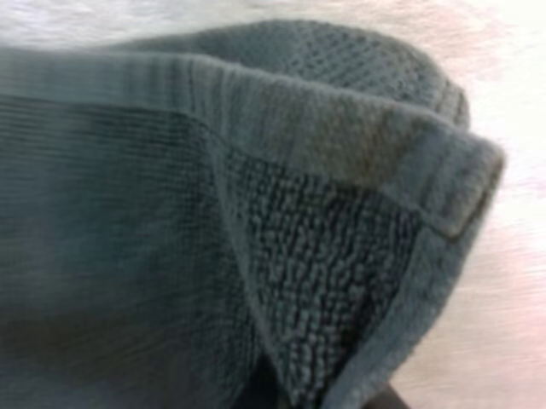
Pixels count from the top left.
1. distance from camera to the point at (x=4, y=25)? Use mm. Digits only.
162
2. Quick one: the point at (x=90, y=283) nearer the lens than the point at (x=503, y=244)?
Yep.
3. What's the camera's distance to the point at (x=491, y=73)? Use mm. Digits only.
213
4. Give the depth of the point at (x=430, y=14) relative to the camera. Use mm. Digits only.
203
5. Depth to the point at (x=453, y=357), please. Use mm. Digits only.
218
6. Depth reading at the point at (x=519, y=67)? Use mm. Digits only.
216
